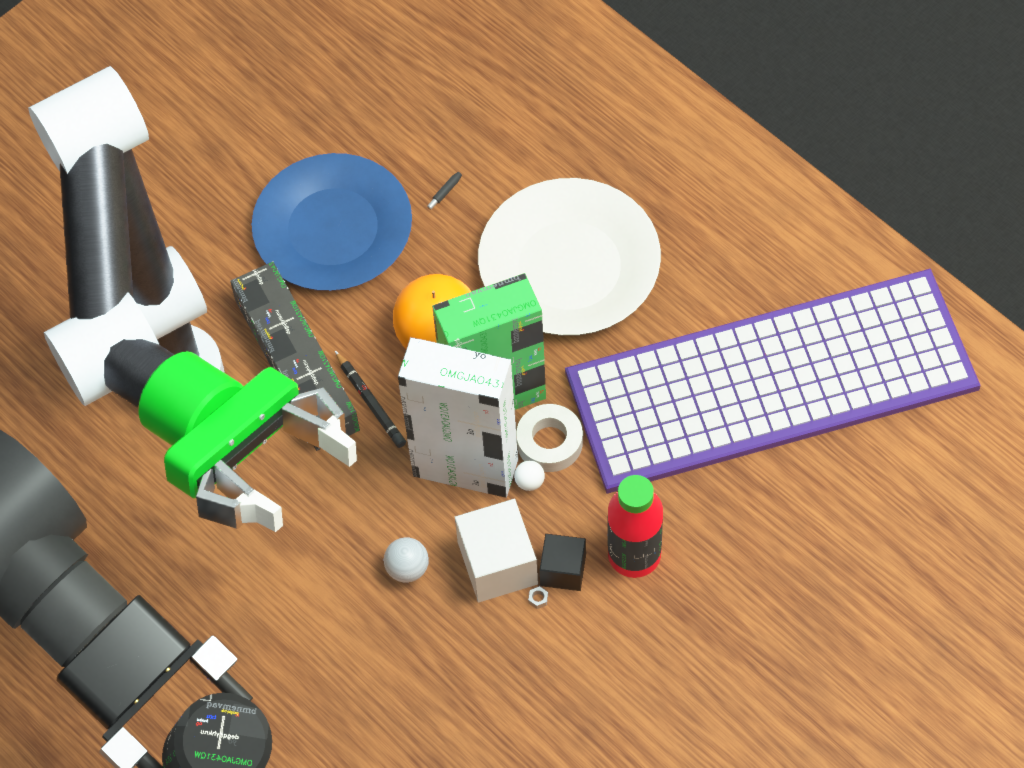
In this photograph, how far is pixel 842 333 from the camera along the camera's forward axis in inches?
93.42

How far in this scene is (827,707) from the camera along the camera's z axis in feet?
7.27

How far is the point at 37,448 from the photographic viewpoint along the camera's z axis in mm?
2360

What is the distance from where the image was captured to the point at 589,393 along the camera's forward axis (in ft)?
7.71

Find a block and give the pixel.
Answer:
(562,562)

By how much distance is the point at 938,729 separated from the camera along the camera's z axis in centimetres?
220.4

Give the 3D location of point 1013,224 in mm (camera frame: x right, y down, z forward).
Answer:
(626, -199, 3197)

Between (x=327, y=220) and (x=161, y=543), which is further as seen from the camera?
(x=327, y=220)

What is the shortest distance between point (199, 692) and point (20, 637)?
0.17m

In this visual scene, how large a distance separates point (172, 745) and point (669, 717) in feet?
1.60

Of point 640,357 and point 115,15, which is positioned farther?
point 115,15

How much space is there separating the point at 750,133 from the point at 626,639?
21.43 inches

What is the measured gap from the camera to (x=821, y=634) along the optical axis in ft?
7.38

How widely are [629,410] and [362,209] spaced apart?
34.0cm

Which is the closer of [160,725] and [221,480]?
[221,480]

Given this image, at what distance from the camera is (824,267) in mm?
2423

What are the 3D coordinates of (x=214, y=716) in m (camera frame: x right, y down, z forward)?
(-0.223, 0.249, 1.918)

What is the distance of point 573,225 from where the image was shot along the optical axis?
8.035 ft
